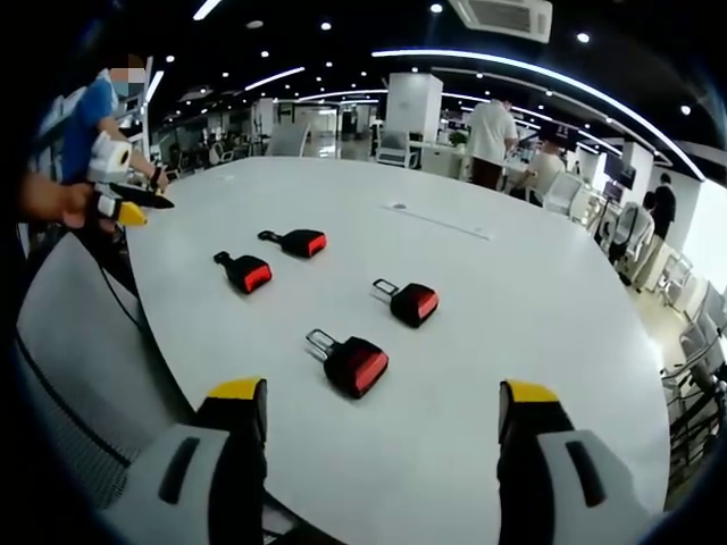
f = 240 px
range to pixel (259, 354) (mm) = 230
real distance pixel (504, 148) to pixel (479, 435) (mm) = 2843
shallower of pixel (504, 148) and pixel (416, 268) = pixel (416, 268)
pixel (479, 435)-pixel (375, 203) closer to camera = pixel (479, 435)
